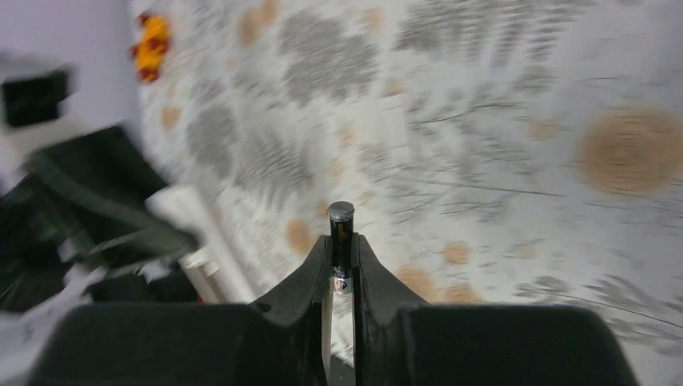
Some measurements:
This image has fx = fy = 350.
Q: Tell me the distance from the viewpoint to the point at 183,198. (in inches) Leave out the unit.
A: 9.3
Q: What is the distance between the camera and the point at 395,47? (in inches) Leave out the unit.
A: 10.3
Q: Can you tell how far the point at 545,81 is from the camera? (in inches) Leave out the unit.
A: 7.8
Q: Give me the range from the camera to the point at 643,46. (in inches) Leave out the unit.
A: 6.6
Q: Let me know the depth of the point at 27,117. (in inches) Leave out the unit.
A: 9.5
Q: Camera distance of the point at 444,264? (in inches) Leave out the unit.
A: 10.3
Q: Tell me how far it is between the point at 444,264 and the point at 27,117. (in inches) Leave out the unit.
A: 12.5
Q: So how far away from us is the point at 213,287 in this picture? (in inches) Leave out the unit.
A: 10.3
